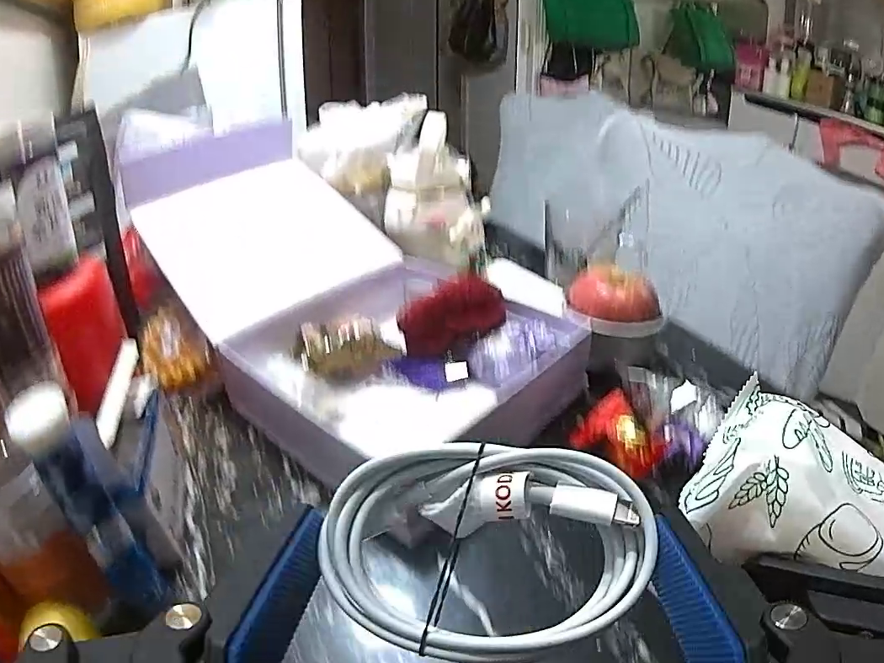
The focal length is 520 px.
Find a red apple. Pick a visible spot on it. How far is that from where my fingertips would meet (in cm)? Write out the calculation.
Where the fingertips would meet: at (479, 507), depth ≈ 13.1 cm
Red apple: at (606, 291), depth ≈ 42.0 cm
Ahead = object depth - fingertip depth = 42.0 - 13.1 = 28.9 cm
Right of the fingertips ≈ 10.6 cm
Down from the fingertips ≈ -10.2 cm
Distance = sqrt(ahead^2 + right^2 + down^2) = sqrt(28.9^2 + 10.6^2 + (-10.2)^2) = 32.4 cm
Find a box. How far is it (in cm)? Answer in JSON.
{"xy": [251, 237], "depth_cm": 46.5}
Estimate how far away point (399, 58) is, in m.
3.13
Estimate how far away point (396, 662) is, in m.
0.23
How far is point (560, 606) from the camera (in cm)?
26.5
